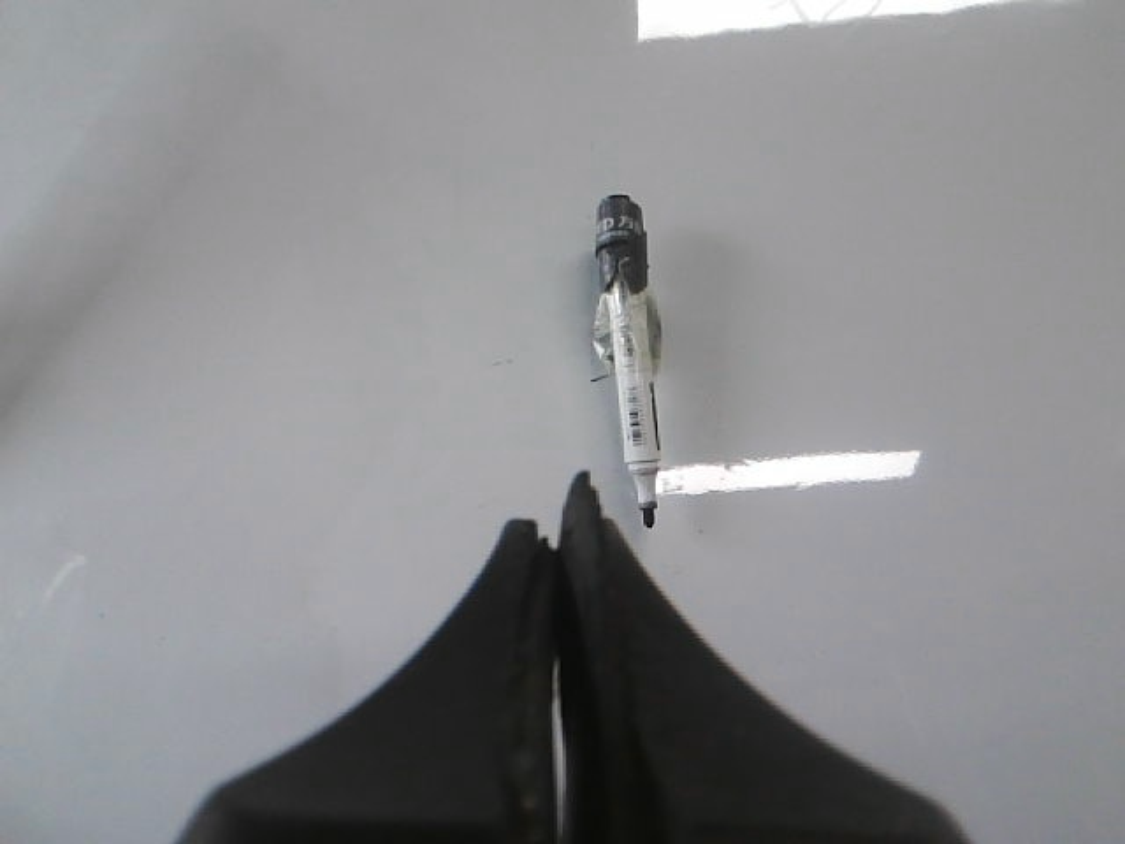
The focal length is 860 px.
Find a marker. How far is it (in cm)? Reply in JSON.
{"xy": [628, 352], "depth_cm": 34.5}
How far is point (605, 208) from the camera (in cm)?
35.3
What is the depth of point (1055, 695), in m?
0.341
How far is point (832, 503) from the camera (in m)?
0.358
